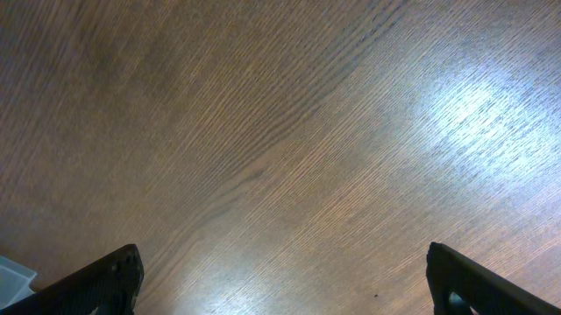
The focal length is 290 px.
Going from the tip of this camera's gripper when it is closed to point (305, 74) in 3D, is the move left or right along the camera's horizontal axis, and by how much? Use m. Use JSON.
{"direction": "right", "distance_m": 0.022}

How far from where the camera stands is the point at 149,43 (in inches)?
8.56

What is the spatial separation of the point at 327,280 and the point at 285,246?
67 millimetres

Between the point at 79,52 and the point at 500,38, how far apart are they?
32.4 centimetres

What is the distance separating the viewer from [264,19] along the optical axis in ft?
0.687

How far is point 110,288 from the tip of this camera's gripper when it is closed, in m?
0.050

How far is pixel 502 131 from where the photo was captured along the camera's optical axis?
0.241 m

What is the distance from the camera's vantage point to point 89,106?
239 millimetres

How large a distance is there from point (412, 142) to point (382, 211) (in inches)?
2.91

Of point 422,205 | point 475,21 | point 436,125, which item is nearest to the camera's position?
point 475,21

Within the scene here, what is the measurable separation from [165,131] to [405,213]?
0.238 meters

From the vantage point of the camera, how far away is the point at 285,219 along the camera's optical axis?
281mm

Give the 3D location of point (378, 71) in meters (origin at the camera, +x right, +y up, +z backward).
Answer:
(0.079, 0.067, -0.223)

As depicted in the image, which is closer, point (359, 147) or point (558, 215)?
point (359, 147)

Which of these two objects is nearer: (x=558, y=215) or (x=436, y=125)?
(x=436, y=125)

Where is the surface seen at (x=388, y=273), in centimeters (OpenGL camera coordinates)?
(12.1, -12.8, -30.9)

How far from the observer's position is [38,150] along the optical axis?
10.09 inches

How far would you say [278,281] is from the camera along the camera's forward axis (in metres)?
0.316

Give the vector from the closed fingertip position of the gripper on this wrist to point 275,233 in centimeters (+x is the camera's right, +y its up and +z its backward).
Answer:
(-0.2, -4.3, -19.4)

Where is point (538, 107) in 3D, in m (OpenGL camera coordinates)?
(0.215, 0.041, -0.232)

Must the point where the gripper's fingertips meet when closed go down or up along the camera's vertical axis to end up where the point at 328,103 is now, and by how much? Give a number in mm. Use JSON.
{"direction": "up", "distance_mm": 78}

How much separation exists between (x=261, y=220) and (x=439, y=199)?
0.565ft

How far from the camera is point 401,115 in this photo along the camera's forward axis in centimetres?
23.8

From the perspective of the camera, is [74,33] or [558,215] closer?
[74,33]

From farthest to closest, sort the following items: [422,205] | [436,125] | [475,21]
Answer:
[422,205] → [436,125] → [475,21]

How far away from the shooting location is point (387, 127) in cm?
24.2

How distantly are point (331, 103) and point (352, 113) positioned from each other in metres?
0.020
